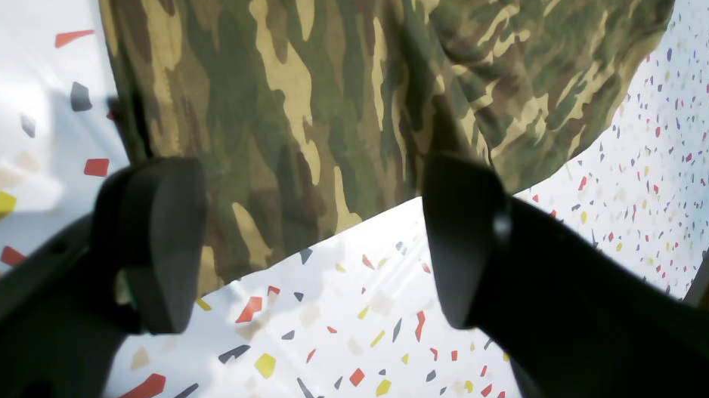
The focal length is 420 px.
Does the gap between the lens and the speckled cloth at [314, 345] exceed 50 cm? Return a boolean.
false
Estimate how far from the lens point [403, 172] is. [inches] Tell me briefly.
In camera coordinates, point [403, 172] has a depth of 9.5 in.
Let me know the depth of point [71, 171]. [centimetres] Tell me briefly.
Measured from the camera, point [71, 171] is 14.3 cm away.
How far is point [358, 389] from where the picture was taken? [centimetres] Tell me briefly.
Point [358, 389] appears at a camera distance of 24.3 cm.
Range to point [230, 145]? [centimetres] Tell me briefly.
Point [230, 145] is at a depth of 17.7 cm.
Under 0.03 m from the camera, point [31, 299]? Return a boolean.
false
